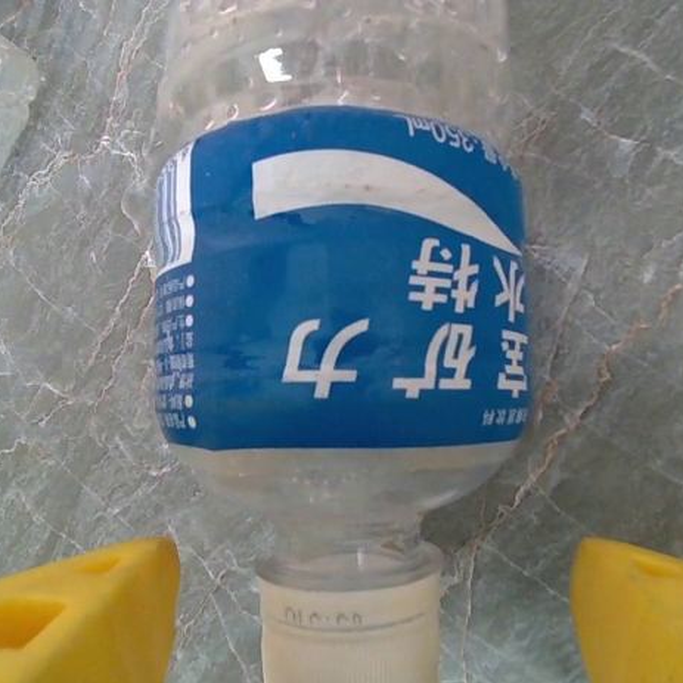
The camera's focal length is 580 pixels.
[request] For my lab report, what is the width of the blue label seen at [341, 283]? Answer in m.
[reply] 0.056 metres
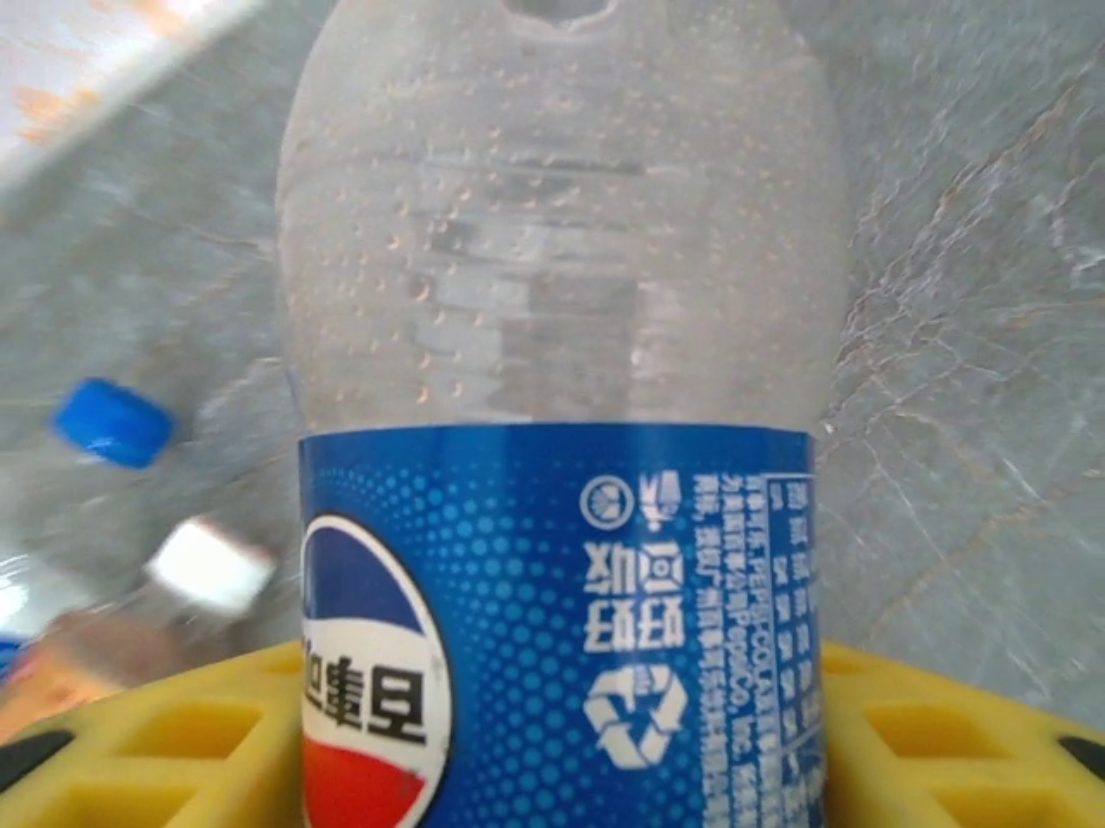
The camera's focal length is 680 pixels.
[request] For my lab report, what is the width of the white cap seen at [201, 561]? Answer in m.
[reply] 0.020 metres
